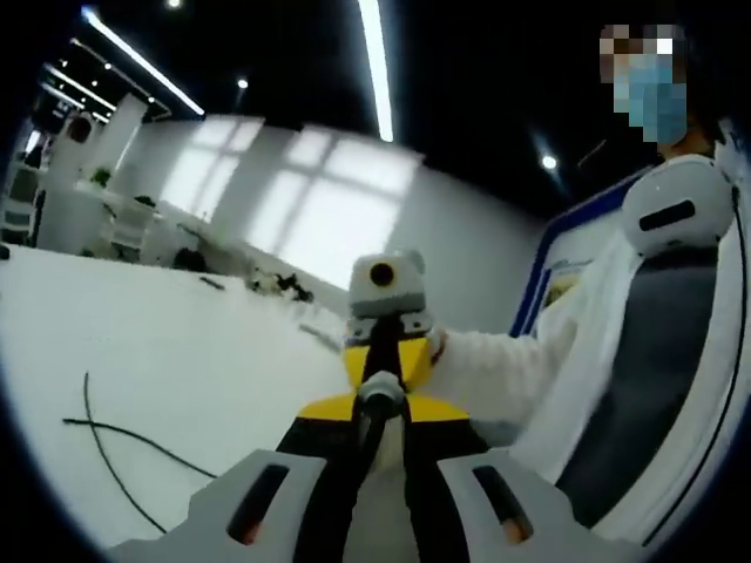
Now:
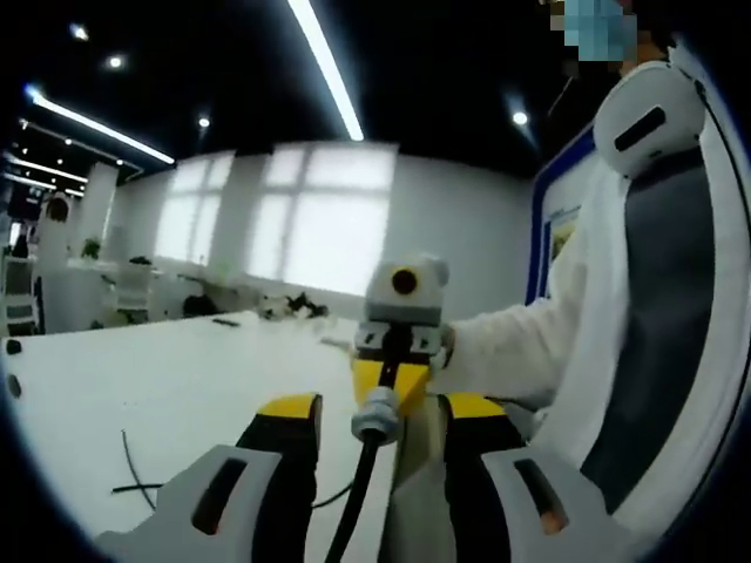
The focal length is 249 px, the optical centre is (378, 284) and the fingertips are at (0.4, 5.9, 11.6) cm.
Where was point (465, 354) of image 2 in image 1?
[450, 362]
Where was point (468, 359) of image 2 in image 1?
[452, 369]
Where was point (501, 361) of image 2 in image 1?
[482, 382]
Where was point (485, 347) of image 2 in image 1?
[470, 362]
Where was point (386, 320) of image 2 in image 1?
[372, 317]
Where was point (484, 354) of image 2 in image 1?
[467, 369]
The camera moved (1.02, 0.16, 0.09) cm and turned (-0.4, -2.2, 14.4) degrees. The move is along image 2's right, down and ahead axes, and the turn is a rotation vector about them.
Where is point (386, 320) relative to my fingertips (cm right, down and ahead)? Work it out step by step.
Same point in image 1: (372, 317)
Lens distortion: small
With the camera's turn undone = (372, 317) rotated by (0.4, 2.2, -14.4) degrees = (390, 315)
Shift in y = 315 - 320 = -5 px, too small to triangulate
Depth: about 24.7 cm
Right of the camera = (x - centre x) * depth / focal length = (386 - 378) * 24.7 / 249 = 0.8 cm
Down from the camera = (y - centre y) * depth / focal length = (320 - 284) * 24.7 / 249 = 3.6 cm
From the fingertips = (right, down, depth) - fingertips = (0.8, 3.6, 24.7) - (0.4, 5.9, 11.6) = (0.4, -2.3, 13.1) cm
Would the fingertips close on that exact spot? no
